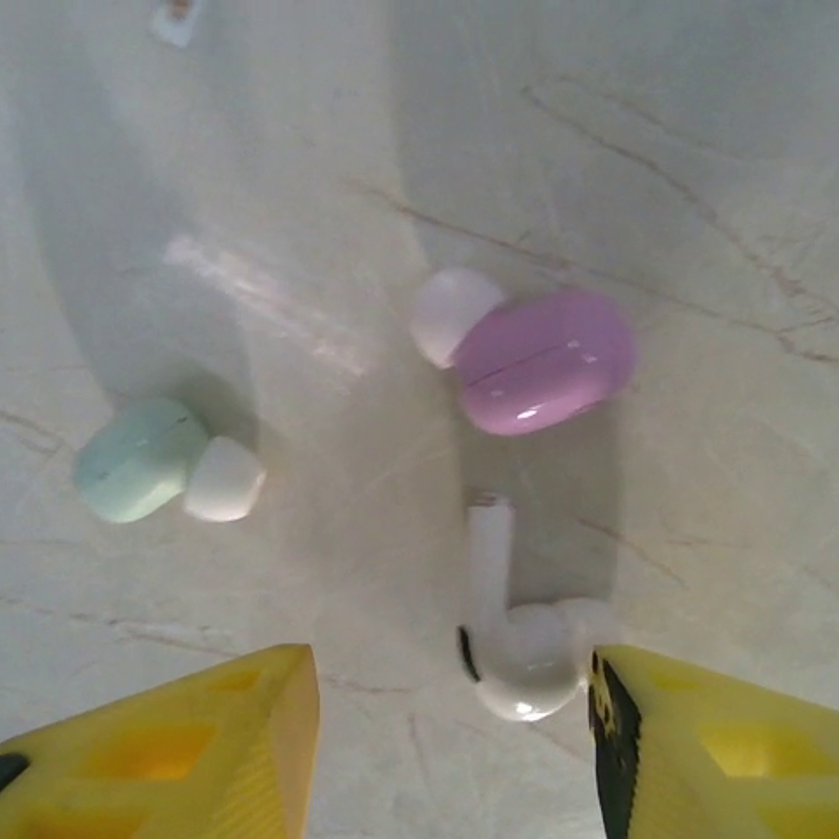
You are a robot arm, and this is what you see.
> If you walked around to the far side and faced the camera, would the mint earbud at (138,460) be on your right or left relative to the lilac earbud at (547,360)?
right
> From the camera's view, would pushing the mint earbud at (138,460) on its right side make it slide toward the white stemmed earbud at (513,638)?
no
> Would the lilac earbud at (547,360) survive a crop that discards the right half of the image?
no
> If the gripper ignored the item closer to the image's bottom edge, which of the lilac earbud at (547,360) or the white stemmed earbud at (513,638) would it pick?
the lilac earbud
